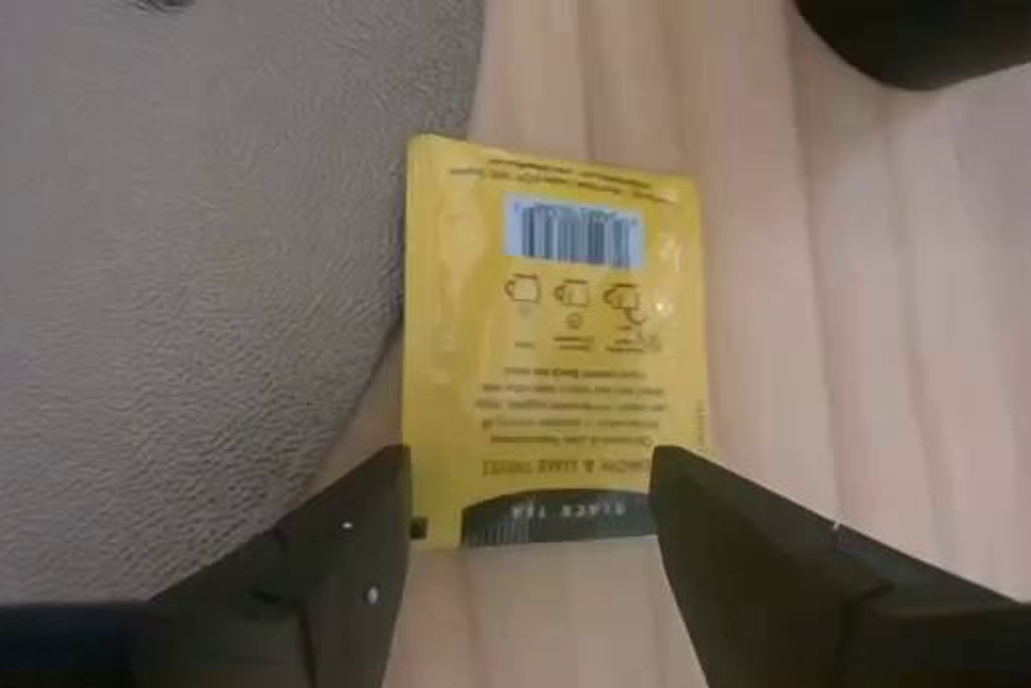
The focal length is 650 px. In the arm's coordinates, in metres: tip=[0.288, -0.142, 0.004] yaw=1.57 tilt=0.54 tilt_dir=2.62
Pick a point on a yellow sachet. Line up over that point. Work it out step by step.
Yellow sachet: pixel (555, 377)
Going straight down, the gripper lands at: (521, 469)
Offset right in the image: about 0.007 m
Offset up in the image: about 0.017 m
Image right, in the arm's axes = (cos(yaw), sin(yaw)) = (cos(1.57), sin(1.57)) = (0.001, 1.000)
Image up, in the arm's axes = (-sin(yaw), cos(yaw)) = (-1.000, 0.001)
Move = offset right * image right + offset up * image up = 0.007 * (0.001, 1.000) + 0.017 * (-1.000, 0.001) = (-0.017, 0.007) m
Goal = tip + move = (0.288, -0.142) + (-0.017, 0.007) = (0.271, -0.135) m
Length of the move = sqrt((-0.017)^2 + 0.007^2) = 0.018 m
Lined up already (within 0.02 m)? 0.018 < 0.02, so yes
